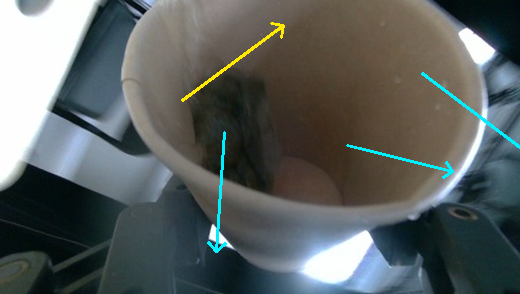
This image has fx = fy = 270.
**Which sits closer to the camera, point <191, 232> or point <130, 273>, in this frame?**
point <130, 273>

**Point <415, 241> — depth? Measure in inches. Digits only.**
3.0

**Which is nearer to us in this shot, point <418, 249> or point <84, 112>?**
point <418, 249>

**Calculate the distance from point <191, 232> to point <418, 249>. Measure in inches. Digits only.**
2.5

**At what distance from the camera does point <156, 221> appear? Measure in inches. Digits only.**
2.5

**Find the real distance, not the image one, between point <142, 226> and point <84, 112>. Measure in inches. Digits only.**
40.4

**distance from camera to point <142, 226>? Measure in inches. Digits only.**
2.5

